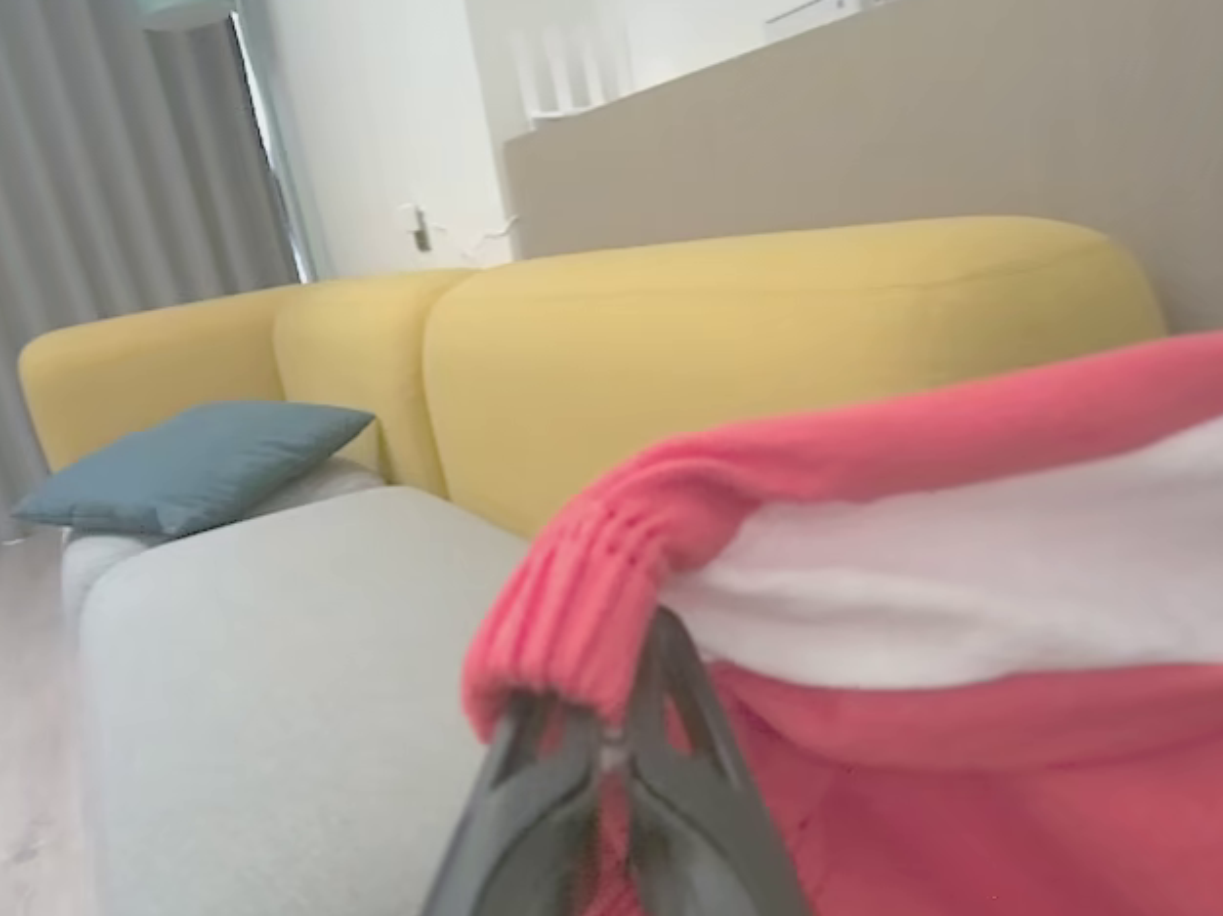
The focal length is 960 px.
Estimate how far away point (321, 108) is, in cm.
272.9
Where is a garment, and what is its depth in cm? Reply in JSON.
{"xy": [1118, 600], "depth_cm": 11.4}
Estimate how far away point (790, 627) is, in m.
0.108
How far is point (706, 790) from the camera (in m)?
0.078
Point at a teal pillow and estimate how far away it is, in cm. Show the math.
Position in the image: (180, 477)
Endpoints: (66, 526), (347, 408)
Span in pixels = √((347 - 66)² + (526 - 408)²) = 305 px
Physical span ≈ 52.4 cm
Distance = focal length · physical span / span in pixels = 960 · 52.4 / 305 = 164.9 cm
